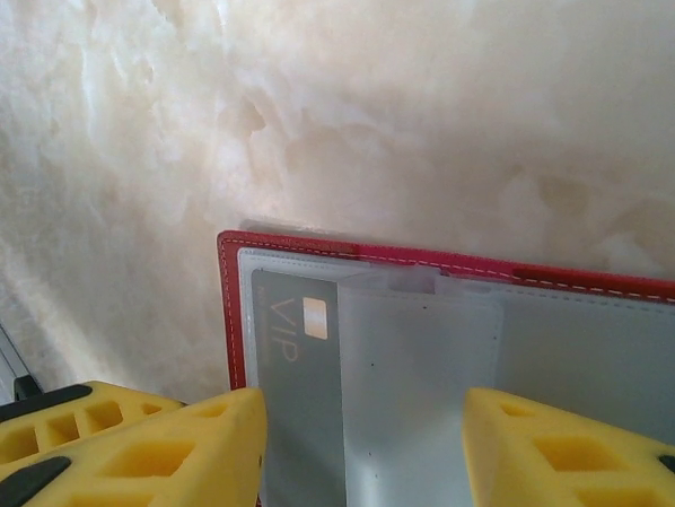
Counting only the direction the gripper points, the wallet is ahead of the jaw tips by 1.8 centimeters.
Relative to where the gripper currently aims, the wallet lies 0.0 centimeters to the right and 0.3 centimeters up.
